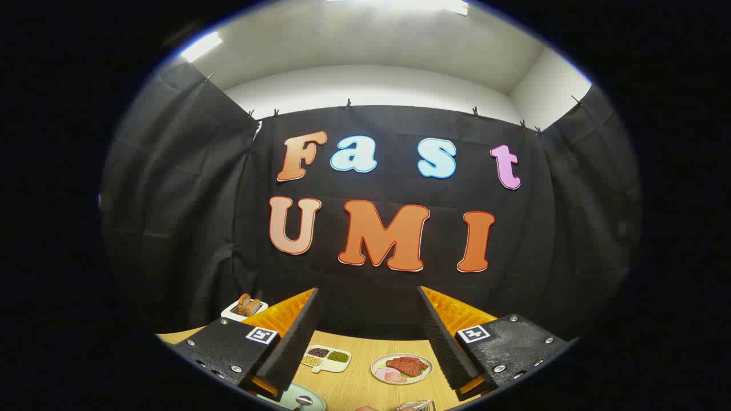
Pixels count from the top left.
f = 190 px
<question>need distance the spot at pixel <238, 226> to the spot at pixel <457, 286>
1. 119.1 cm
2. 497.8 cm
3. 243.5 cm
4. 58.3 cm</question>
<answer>1</answer>
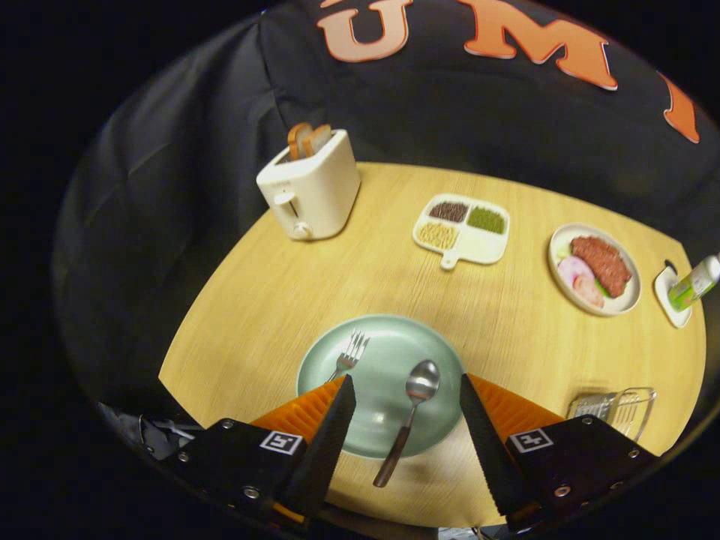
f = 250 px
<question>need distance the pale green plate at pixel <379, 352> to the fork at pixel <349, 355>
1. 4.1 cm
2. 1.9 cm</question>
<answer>1</answer>
